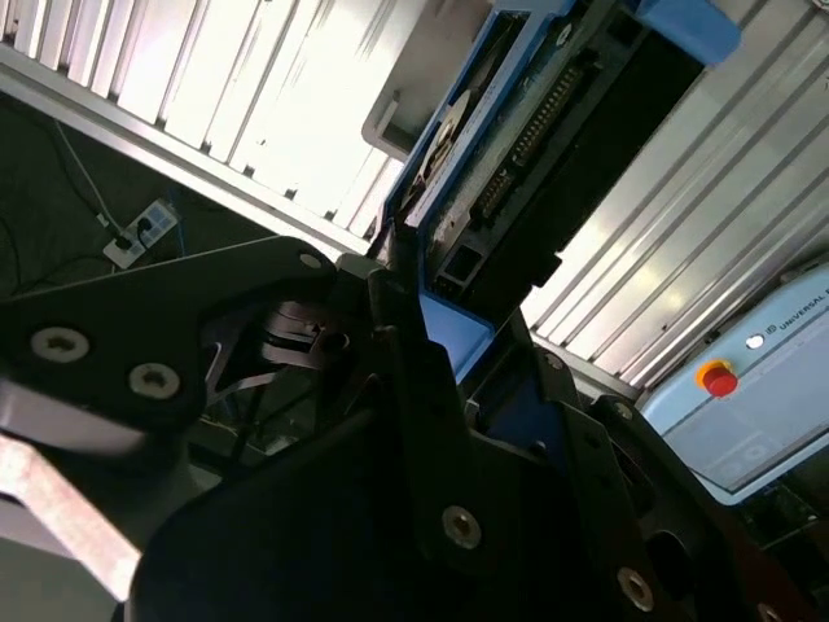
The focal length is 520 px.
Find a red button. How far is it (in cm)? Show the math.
Pixel: (718, 381)
Edge pixels: (709, 371), (731, 393)
Size in the image = √((731 − 709)² + (393 − 371)²) = 31 px
True size ≈ 3.0 cm
Depth = focal length × true size ÷ size in the image = 520 × 3.0 ÷ 31 = 50.3 cm
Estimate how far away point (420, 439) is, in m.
0.077
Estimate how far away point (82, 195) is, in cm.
130.0
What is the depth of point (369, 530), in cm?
6.8
